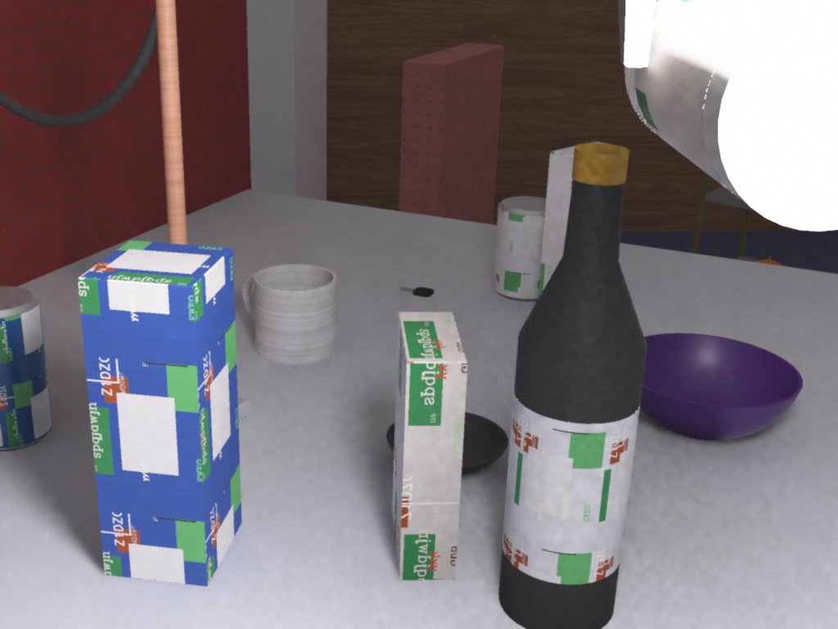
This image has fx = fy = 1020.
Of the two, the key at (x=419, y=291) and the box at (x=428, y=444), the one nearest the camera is the box.
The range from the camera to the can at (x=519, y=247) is 117 cm.
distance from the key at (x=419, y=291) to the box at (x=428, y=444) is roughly 57 cm
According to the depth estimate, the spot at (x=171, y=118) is 77 cm from the camera.
